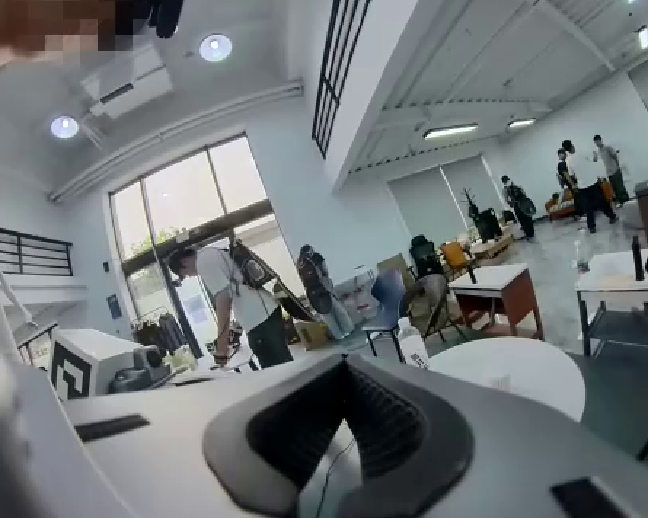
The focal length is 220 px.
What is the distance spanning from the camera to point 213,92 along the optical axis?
138.30 inches

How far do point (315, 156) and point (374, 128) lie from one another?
2.176 m

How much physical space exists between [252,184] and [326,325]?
10.536 ft

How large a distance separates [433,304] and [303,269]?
2.023 meters

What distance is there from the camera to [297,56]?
3173 mm

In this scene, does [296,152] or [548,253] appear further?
[296,152]

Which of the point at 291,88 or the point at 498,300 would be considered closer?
the point at 498,300

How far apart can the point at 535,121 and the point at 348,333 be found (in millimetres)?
5562

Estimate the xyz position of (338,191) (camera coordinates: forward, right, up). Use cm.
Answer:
(437.7, 28.4, 138.9)

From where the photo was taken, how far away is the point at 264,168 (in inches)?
166.05

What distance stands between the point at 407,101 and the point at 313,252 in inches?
98.61

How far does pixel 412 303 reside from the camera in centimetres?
194.8

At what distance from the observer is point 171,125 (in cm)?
338.0

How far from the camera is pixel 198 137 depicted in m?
3.885

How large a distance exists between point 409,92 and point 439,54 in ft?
2.017

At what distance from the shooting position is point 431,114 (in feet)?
8.215

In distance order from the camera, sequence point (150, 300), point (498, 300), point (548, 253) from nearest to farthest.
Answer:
1. point (498, 300)
2. point (548, 253)
3. point (150, 300)

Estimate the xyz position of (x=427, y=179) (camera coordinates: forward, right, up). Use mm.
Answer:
(4757, 2473, 1923)

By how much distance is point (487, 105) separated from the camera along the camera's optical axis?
8.759 ft

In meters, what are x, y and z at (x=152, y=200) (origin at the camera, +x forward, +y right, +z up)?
(4.175, -3.802, 1.240)

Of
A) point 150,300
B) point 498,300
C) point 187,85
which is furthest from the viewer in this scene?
point 150,300

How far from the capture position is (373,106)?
6.255 feet
